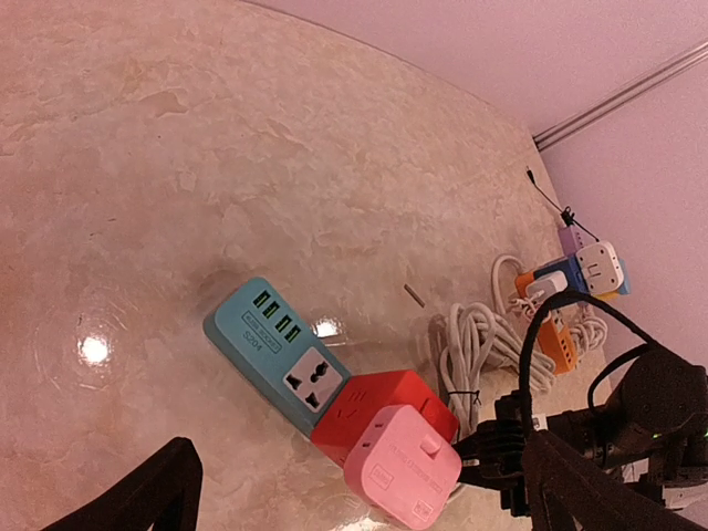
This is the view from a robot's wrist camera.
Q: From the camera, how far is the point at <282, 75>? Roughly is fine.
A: I'd estimate 38 cm.
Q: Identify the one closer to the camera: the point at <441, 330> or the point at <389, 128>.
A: The nearer one is the point at <441, 330>.
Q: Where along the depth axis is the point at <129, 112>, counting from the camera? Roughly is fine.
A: 26 cm, roughly.
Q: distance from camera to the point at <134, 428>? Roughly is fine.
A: Roughly 20 cm.
